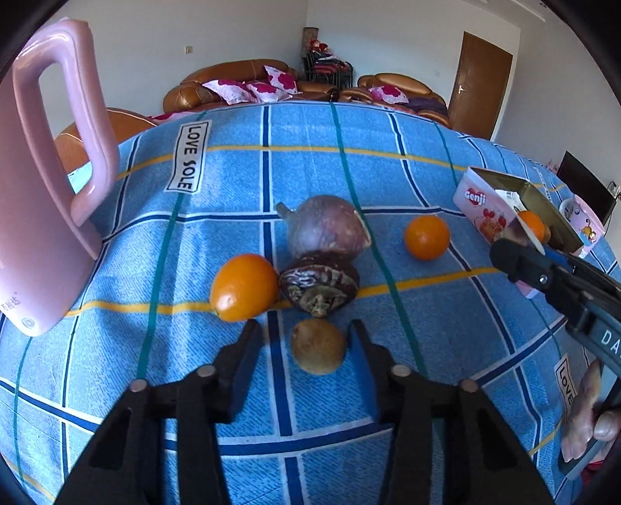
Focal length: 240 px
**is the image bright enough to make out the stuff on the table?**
Yes, it's well lit

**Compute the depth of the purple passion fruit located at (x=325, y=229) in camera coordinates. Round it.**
12 centimetres

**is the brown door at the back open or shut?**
Shut

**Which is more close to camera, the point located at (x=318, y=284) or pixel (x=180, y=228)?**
The point located at (x=318, y=284)

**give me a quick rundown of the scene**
A table with a blue plaid cloth holds a few fruits, a pink pitcher and a patterned box, with black gripper jaws reaching in from the bottom. A second black tool is held by a hand on the right. Behind the table are brown leather sofas with pink and white cushions.

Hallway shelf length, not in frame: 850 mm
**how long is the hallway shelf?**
The hallway shelf is 850 mm long.

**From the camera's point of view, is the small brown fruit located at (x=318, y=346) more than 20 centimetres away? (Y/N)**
N

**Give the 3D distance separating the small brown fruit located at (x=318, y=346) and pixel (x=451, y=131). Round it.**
36 centimetres

